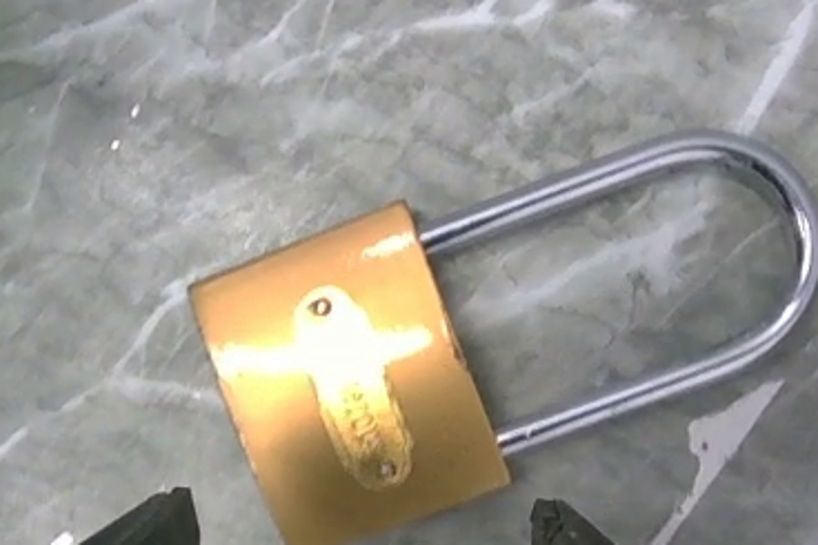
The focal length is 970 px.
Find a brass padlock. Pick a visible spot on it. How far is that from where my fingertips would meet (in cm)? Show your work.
Where the fingertips would meet: at (355, 518), depth ≈ 14.9 cm
Brass padlock: at (372, 439), depth ≈ 17.9 cm
Forward = object depth − fingertip depth = 17.9 − 14.9 = 3.0 cm
Right of the fingertips ≈ 0.2 cm
Down from the fingertips ≈ -1.1 cm
Straight-line distance = √(forward² + right² + down²) = √(3.0² + 0.2² + (-1.1)²) = 3.2 cm
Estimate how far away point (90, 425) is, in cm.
20.1
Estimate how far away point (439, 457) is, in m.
0.179
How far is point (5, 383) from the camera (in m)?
0.202
